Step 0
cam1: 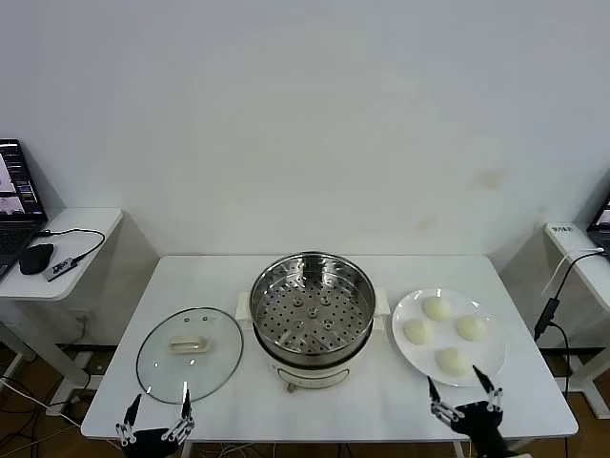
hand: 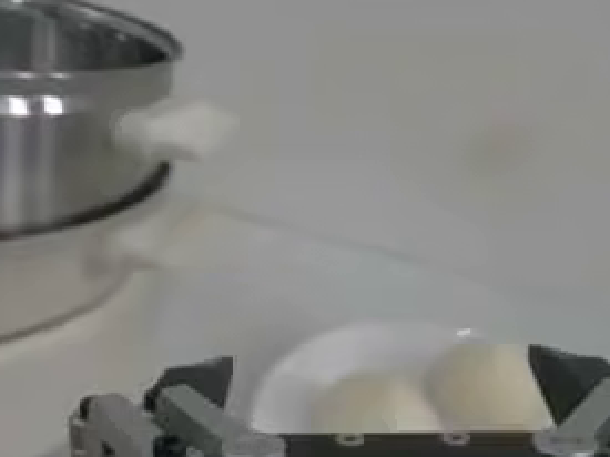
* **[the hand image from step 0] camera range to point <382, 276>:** 726 mm
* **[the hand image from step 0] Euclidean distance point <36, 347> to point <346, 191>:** 448 mm
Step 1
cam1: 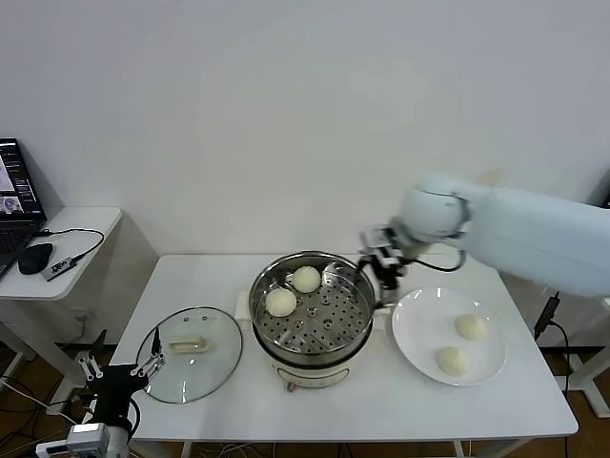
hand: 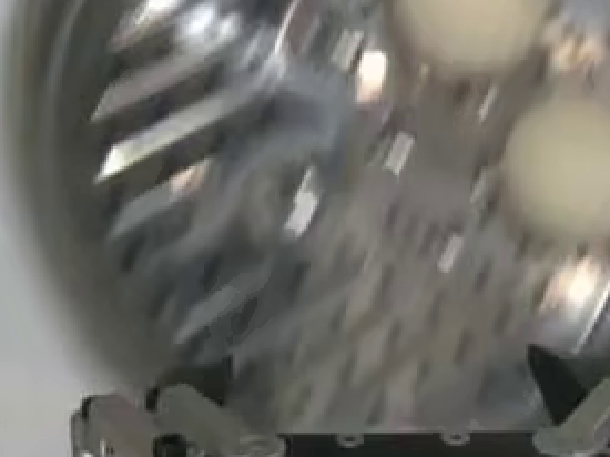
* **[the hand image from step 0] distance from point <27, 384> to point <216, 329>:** 219 mm
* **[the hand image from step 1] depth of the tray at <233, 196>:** 316 mm
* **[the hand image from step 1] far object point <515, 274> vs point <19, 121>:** Point <515, 274>
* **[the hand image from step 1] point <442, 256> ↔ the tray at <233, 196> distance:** 99 mm
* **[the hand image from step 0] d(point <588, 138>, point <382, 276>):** 246 mm
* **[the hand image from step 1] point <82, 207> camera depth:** 301 mm
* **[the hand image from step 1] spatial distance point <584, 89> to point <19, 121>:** 248 mm
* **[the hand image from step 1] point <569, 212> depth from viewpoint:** 318 mm
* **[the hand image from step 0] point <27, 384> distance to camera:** 379 mm
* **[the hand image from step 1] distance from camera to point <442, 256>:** 337 mm
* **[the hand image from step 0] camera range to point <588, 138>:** 710 mm
